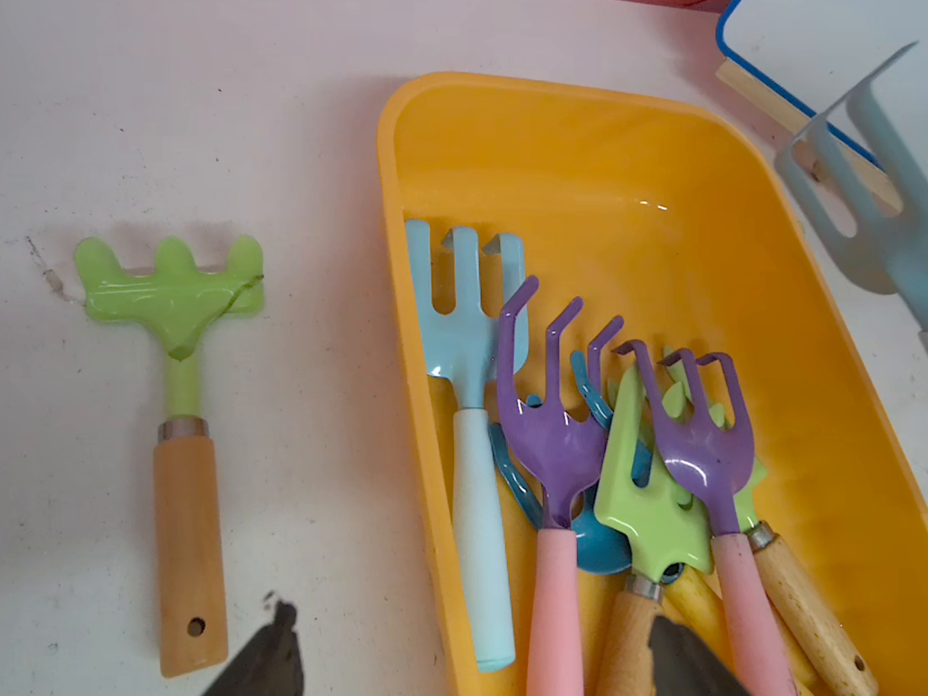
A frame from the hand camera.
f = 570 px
fingertips to the wooden handle at (184, 459) (mm): 171
